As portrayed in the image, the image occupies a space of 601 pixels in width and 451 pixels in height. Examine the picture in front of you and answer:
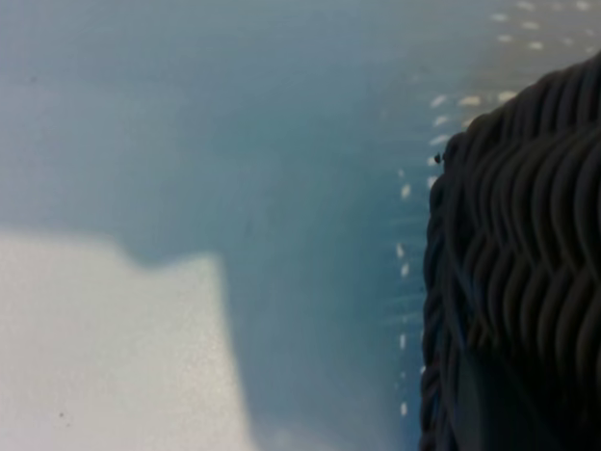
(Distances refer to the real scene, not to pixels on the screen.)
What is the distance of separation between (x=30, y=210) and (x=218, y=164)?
5.0 centimetres

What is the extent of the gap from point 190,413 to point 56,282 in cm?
6.1

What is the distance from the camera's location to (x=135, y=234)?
14.2cm

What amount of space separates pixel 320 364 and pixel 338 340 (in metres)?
0.01

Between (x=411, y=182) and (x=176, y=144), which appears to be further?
(x=411, y=182)

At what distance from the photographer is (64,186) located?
13.1 centimetres

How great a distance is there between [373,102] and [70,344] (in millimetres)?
115

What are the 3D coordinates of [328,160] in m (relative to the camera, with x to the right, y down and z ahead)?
(0.009, -0.020, 0.155)

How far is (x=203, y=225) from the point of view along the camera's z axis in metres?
0.15

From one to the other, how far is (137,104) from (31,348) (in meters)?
0.07

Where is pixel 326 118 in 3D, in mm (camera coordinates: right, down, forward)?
(8, -33, 150)

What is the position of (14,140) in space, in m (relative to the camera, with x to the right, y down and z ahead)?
(-0.070, -0.021, 0.124)

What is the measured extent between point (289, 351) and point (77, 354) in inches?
2.59

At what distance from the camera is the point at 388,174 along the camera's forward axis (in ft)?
0.54

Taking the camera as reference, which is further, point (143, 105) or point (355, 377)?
point (355, 377)

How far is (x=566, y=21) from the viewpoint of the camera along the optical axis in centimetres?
17.0

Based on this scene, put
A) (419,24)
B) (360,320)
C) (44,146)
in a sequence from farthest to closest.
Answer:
1. (360,320)
2. (419,24)
3. (44,146)

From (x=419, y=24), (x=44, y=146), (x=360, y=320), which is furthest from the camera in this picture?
(x=360, y=320)

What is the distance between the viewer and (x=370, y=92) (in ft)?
0.50

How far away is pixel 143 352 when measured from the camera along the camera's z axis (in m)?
0.15

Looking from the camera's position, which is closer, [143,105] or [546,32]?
[143,105]

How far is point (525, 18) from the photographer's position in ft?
0.54

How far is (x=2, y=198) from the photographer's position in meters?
0.13
